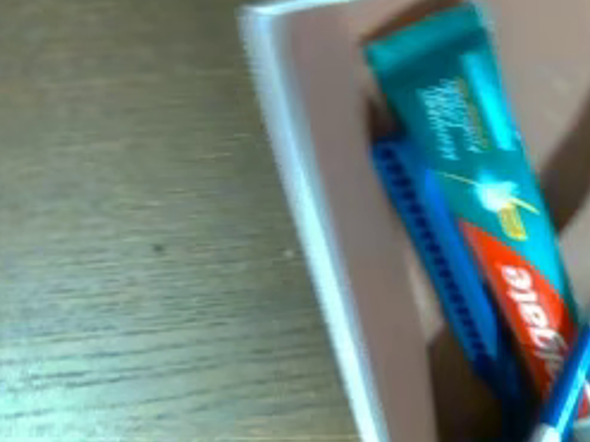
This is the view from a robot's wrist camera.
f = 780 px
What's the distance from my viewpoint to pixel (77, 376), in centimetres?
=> The depth is 27.5 cm.
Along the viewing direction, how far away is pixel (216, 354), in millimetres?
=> Maybe 262 mm.
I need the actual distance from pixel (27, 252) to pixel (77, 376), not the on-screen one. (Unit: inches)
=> Best guess: 1.8 in.
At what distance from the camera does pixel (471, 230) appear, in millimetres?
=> Looks like 214 mm.
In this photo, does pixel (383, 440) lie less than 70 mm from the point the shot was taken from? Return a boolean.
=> False
